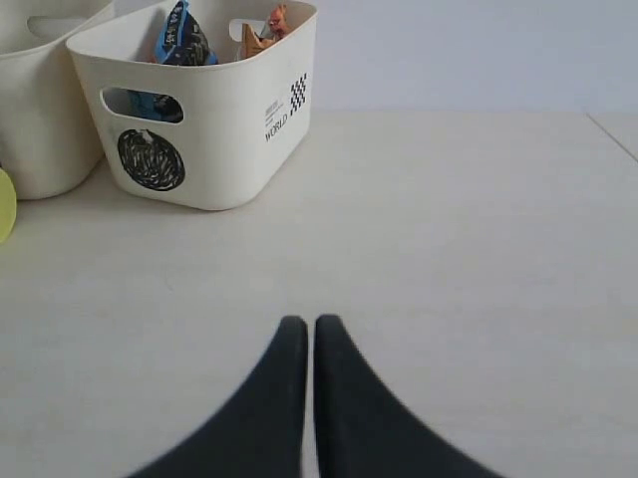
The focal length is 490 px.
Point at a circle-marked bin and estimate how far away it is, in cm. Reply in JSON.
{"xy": [211, 161], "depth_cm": 42.9}
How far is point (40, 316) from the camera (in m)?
0.361
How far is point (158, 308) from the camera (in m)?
0.367
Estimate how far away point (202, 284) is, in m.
0.388
